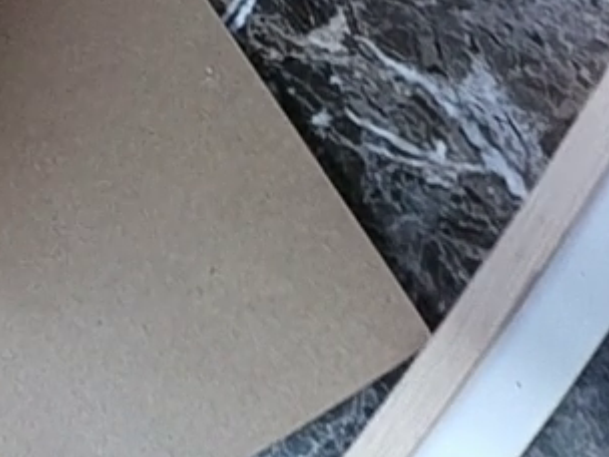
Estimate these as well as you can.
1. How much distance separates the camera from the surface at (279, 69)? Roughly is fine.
The distance from the camera to the surface at (279, 69) is 224 mm.
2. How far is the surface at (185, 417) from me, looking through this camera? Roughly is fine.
The camera is separated from the surface at (185, 417) by 212 mm.
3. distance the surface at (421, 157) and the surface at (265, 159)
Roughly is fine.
The vector from the surface at (421, 157) to the surface at (265, 159) has a length of 49 mm.
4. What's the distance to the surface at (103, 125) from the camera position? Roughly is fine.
The surface at (103, 125) is at a depth of 235 mm.
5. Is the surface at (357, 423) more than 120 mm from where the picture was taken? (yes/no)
Yes.
